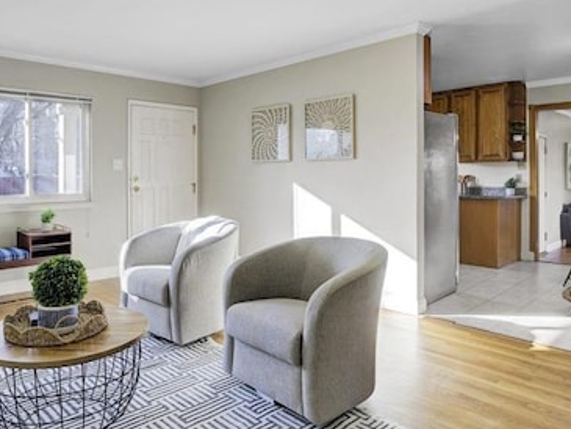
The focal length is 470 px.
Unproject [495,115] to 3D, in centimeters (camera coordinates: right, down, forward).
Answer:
(266, -129, 623)

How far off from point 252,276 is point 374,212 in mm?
2002

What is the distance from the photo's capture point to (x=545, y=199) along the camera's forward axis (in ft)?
24.3

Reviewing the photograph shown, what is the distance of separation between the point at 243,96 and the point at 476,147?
10.4 ft

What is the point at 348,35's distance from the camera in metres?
4.10

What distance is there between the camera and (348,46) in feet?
14.2

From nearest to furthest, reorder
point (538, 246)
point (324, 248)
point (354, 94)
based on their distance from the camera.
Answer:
point (324, 248), point (354, 94), point (538, 246)

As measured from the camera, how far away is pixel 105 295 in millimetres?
4369

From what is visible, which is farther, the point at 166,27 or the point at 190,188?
the point at 190,188

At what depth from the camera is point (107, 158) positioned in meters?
5.03

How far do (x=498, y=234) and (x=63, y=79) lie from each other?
5.37m

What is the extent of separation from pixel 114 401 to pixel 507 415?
1.93 meters

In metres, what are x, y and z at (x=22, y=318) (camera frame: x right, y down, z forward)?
(-1.22, 0.48, 2.08)

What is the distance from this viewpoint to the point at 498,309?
4277 millimetres

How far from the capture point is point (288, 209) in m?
5.07

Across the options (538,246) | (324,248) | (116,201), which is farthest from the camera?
(538,246)

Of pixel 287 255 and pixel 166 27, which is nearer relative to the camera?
pixel 287 255

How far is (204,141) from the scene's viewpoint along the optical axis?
5947 millimetres

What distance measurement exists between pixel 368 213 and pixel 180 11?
2368 mm

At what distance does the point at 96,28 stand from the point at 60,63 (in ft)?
3.94

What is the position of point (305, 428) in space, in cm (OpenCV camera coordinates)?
(8, 97, 222)

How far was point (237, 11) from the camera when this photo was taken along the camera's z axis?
11.2ft

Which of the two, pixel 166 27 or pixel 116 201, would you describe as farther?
pixel 116 201
